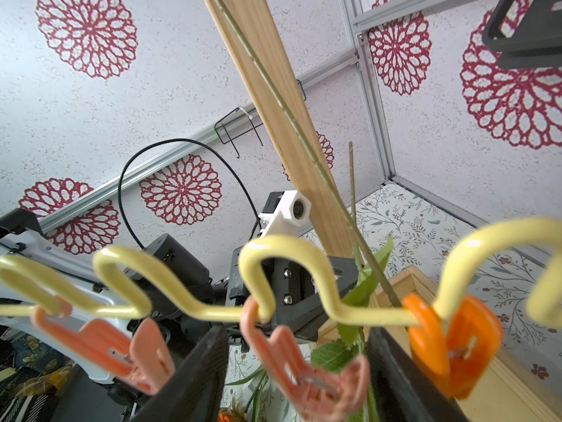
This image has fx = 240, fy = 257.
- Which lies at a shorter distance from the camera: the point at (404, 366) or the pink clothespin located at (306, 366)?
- the point at (404, 366)
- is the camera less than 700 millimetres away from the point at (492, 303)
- yes
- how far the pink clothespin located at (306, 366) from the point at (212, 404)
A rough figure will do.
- 35 millimetres
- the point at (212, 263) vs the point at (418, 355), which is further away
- the point at (212, 263)
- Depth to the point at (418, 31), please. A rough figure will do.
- 443 millimetres
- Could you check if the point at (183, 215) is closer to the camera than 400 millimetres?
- no
